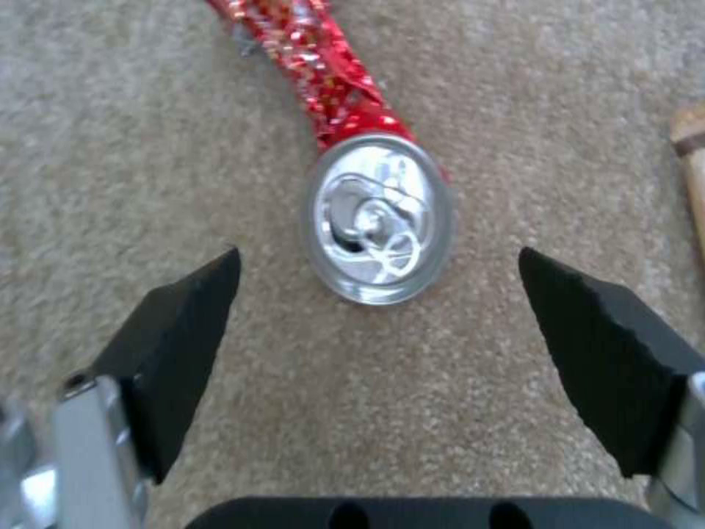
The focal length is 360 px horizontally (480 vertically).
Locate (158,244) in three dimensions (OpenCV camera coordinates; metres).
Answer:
(-0.075, -0.006, 0.136)

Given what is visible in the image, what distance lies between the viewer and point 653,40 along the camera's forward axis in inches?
5.96

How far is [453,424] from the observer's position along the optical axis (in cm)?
13.6

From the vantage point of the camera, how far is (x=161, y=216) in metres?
0.14

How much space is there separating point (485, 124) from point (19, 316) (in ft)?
0.63

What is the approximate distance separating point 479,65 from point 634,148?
0.07m

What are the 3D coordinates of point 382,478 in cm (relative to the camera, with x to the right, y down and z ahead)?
(1.1, 6.1, 13.4)

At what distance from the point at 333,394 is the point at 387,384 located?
0.068ft

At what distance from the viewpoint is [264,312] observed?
0.14m

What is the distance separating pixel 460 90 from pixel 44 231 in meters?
0.17

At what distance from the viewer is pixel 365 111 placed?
12.5 centimetres

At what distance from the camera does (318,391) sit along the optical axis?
135 millimetres

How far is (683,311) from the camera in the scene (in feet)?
0.47

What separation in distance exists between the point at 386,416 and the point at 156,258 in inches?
3.94

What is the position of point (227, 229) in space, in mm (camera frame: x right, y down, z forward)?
(-49, -10, 138)

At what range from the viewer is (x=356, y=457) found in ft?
0.44

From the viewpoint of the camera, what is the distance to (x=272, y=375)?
135 mm

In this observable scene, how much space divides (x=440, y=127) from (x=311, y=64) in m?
0.06
